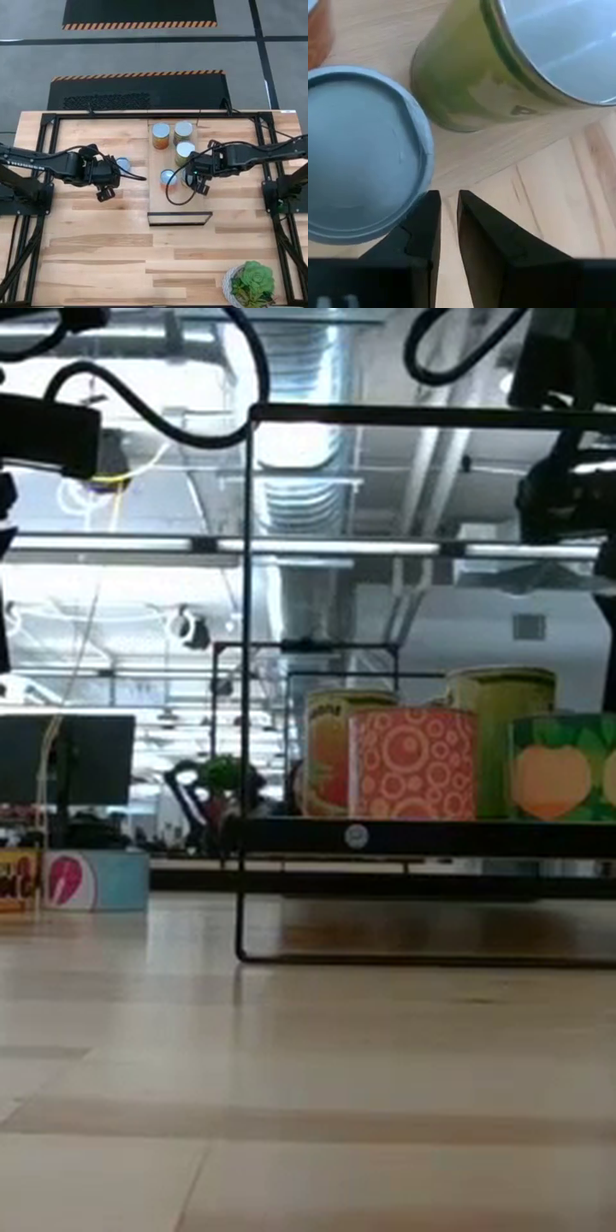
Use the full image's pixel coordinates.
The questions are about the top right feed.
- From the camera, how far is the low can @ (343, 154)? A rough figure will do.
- Approximately 4 in
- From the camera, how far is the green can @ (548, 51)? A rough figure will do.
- Approximately 3 in
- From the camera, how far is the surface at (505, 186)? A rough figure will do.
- Approximately 9 in
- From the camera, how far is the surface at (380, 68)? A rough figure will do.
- Approximately 6 in
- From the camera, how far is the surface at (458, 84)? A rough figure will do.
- Approximately 4 in
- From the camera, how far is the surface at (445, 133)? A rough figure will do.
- Approximately 7 in
